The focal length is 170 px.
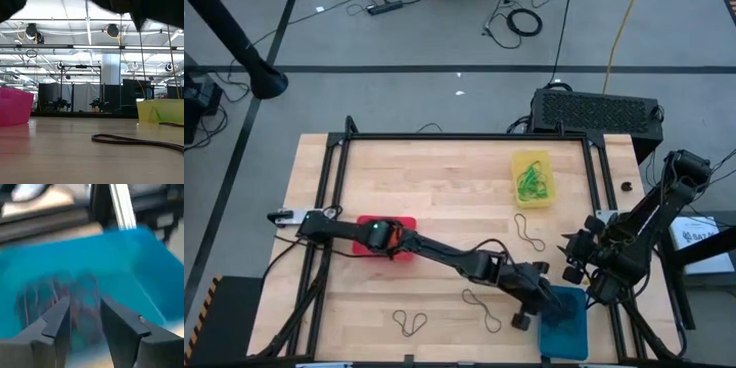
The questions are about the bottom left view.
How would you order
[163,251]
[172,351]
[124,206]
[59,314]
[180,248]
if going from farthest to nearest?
[180,248] → [124,206] → [163,251] → [59,314] → [172,351]

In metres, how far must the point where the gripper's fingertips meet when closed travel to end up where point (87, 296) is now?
0.11

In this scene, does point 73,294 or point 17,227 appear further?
point 17,227

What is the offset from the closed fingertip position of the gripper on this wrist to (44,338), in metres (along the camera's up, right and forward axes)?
(-0.002, -0.012, -0.054)

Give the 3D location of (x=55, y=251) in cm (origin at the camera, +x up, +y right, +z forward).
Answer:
(2.9, -4.4, 19.6)

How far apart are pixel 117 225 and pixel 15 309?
0.717ft

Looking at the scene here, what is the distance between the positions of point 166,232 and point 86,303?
324 mm

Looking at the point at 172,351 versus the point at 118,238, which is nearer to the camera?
the point at 172,351

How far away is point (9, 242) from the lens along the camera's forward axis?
0.26 m

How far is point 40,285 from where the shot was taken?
8.33 inches

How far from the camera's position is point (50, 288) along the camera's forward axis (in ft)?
0.70

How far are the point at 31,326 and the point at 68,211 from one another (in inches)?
11.72

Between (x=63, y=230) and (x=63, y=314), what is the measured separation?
24.0cm

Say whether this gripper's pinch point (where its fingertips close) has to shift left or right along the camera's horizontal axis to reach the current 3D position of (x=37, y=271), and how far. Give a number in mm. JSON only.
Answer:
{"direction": "left", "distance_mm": 65}

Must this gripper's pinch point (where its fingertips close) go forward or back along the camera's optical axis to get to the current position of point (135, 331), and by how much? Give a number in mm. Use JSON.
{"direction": "back", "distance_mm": 45}

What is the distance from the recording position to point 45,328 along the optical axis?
0.207ft

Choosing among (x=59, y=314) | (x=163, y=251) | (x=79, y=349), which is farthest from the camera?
(x=163, y=251)

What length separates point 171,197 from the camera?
0.40 metres

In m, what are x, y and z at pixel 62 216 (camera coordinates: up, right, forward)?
(0.115, -0.058, 0.314)

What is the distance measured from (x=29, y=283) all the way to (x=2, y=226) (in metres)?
0.14

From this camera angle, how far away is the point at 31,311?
0.19 meters

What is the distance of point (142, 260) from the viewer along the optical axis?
23.2cm

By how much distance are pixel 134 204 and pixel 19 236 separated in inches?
9.75

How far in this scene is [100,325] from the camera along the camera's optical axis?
195 mm

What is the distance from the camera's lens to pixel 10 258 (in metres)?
0.17

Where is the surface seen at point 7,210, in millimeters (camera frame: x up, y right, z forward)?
(128, -164, 302)

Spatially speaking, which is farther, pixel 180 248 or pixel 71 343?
pixel 180 248
